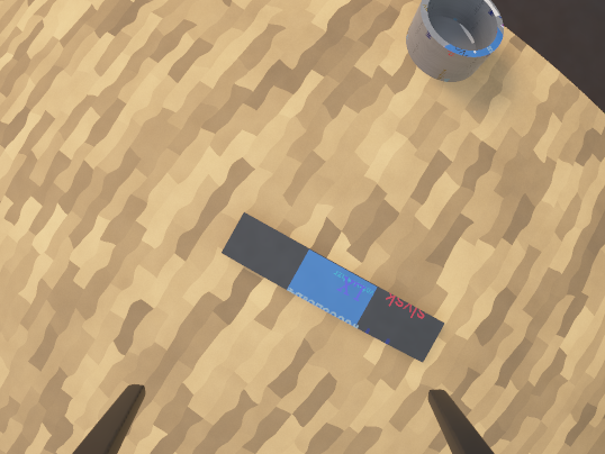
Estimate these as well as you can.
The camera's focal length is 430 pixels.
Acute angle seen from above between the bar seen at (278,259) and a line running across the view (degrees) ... 29
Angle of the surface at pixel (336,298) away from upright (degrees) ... 90
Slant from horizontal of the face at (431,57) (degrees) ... 90
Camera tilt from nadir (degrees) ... 4
